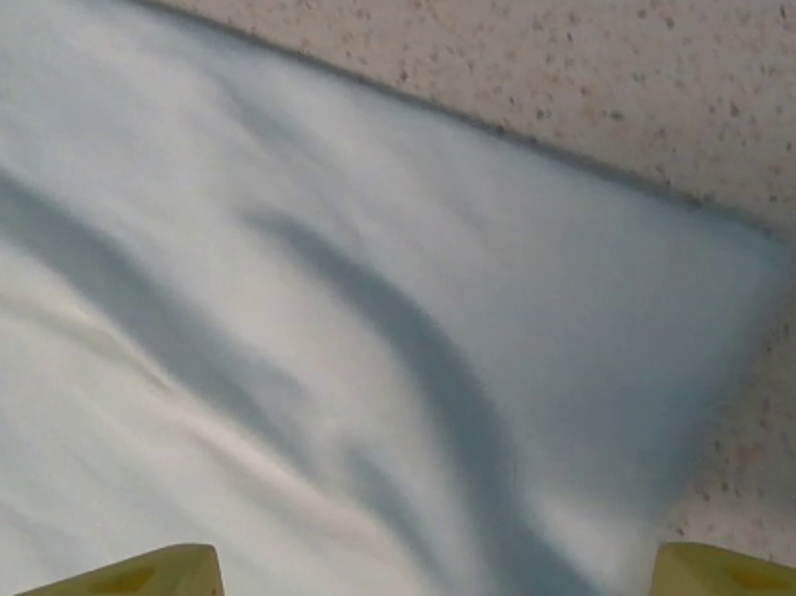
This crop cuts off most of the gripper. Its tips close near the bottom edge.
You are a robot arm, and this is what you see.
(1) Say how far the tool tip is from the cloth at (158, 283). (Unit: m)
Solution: About 0.166 m
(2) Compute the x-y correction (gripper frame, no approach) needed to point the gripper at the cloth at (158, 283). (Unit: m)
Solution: Left 0.084 m; down 0.025 m
